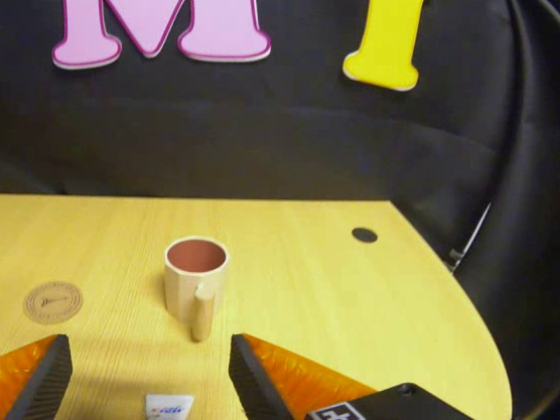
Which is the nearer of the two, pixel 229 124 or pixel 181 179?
pixel 229 124

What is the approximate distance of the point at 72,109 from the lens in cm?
45.8

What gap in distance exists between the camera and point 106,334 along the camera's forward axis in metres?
0.335

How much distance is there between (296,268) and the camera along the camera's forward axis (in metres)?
0.526

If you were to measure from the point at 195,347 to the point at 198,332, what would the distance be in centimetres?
2.7

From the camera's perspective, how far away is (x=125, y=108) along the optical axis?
19.30 inches

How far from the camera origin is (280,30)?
1.548ft

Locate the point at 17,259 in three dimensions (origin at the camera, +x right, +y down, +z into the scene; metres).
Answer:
(-0.428, 0.105, 0.407)

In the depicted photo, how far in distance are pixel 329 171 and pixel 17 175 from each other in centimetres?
70.1

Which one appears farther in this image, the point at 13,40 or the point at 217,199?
the point at 217,199

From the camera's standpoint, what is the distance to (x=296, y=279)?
0.500 meters

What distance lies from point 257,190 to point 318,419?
2.077 ft

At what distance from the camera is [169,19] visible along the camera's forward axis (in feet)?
1.327

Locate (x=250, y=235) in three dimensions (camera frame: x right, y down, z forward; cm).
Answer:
(-5.4, 5.2, 59.6)

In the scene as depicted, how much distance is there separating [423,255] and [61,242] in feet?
2.274

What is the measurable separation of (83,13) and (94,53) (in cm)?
8.3

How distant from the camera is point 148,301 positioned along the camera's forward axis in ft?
1.332

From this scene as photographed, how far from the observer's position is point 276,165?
0.660 meters

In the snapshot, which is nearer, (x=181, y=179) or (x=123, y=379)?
(x=123, y=379)

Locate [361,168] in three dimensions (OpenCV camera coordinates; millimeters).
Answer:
(188, -99, 714)

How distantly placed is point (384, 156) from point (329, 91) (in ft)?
0.728
